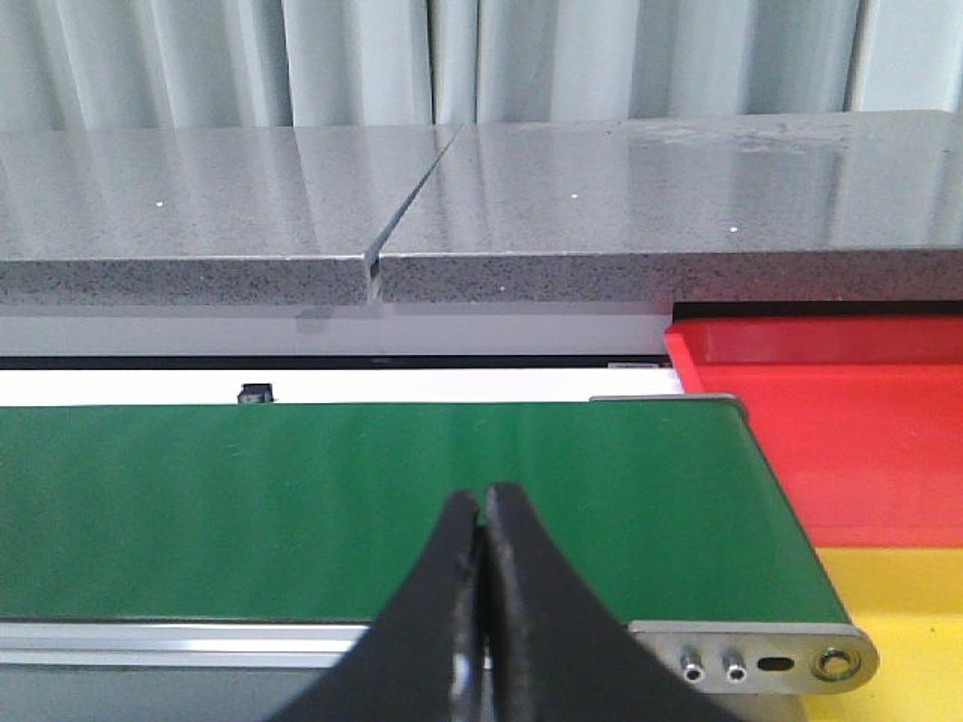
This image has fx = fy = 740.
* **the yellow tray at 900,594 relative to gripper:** 0.18 m right, 0.15 m down and 0.17 m forward
